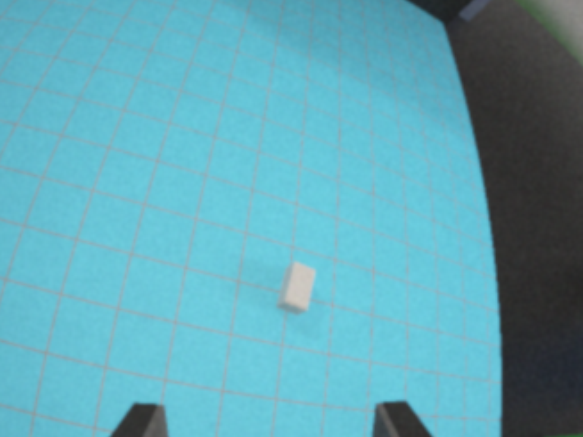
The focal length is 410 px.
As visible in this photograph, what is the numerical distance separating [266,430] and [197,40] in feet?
1.253

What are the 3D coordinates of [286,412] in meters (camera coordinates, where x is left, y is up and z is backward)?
(0.003, -0.145, -0.286)

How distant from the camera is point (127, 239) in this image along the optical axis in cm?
28.9

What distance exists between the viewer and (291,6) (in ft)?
1.690

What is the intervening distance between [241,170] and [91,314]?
0.177 meters

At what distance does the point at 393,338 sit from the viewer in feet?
1.178

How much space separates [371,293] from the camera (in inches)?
14.51

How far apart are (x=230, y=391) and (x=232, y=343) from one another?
0.118ft

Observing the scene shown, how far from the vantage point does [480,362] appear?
1.311 feet

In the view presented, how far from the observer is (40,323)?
23.6cm

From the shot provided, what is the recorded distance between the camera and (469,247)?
0.465 meters

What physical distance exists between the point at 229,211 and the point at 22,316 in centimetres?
18.1

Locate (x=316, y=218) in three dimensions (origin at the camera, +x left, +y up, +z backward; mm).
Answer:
(-23, 0, -375)

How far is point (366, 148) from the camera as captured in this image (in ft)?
1.469
